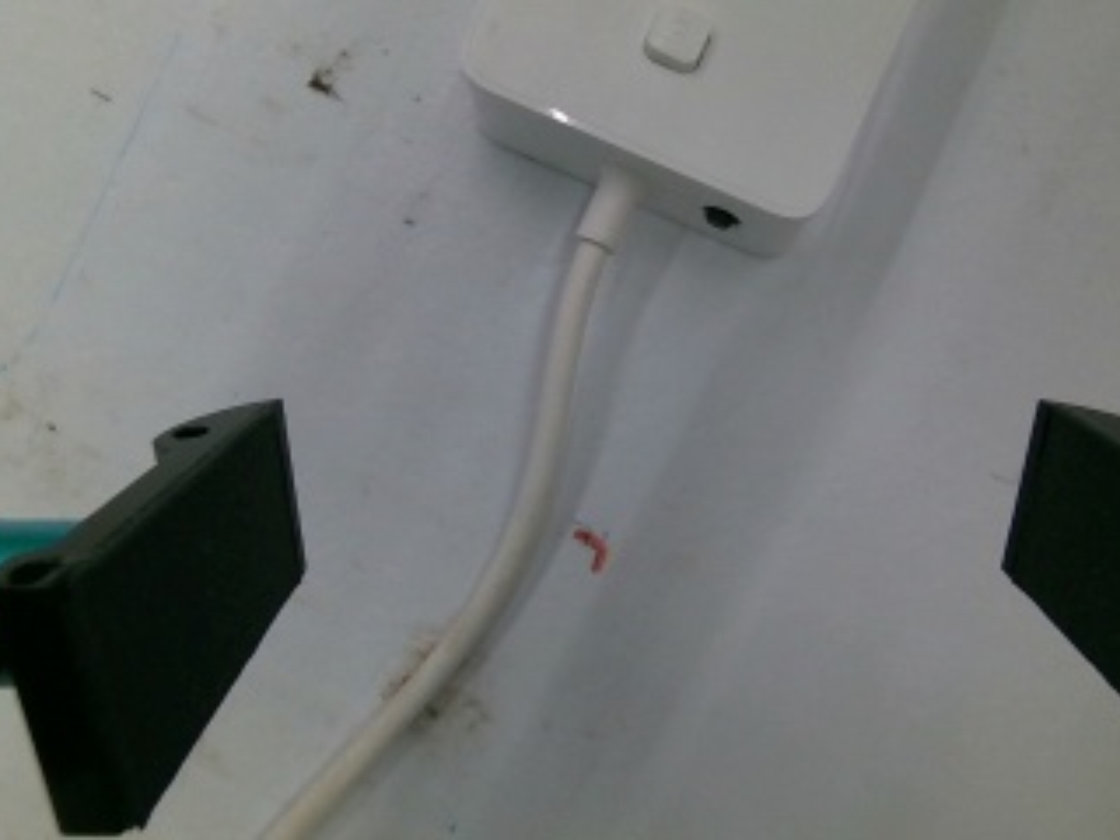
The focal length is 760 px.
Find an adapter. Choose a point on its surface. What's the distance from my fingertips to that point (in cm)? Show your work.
Where the fingertips would meet: pixel (649, 470), depth ≈ 11.4 cm
Adapter: pixel (701, 92), depth ≈ 16.2 cm
Forward = object depth - fingertip depth = 16.2 - 11.4 = 4.8 cm
Right of the fingertips ≈ 1.5 cm
Down from the fingertips ≈ -7.8 cm
Total distance = √(forward² + right² + down²) = √(4.8² + 1.5² + (-7.8)²) = 9.3 cm
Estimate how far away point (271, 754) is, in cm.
18.6
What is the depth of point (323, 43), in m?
0.194
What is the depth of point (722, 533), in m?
0.186
